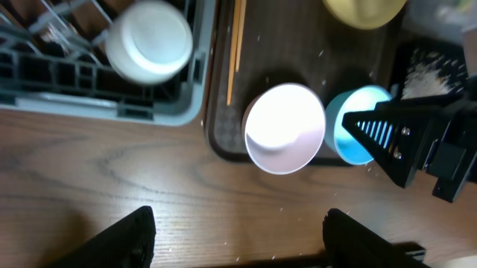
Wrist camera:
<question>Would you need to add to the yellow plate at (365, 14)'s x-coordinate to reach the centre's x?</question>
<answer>no</answer>
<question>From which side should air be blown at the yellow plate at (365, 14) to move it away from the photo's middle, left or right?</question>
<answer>left</answer>
